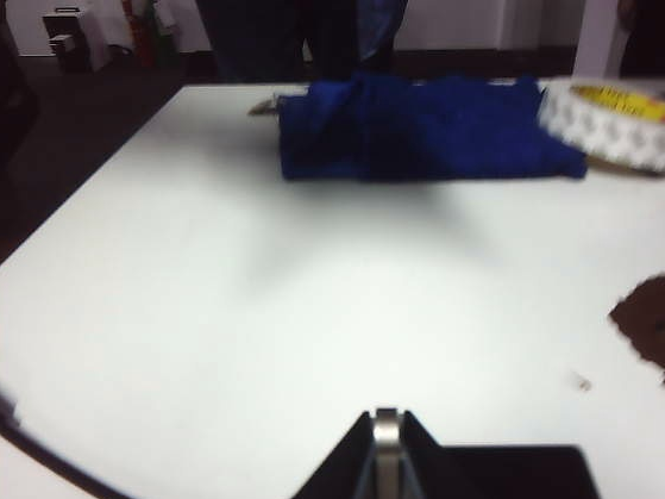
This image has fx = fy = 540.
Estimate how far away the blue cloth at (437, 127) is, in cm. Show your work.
True size: about 19.1 cm
Opposite edges: (280, 127), (539, 127)
Apparent size = 539 - 280 = 259 px
Depth = focal length * true size / apparent size = 540 * 19.1 / 259 = 39.8 cm
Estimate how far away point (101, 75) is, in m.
3.076
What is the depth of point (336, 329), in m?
0.236
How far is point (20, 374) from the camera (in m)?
0.218
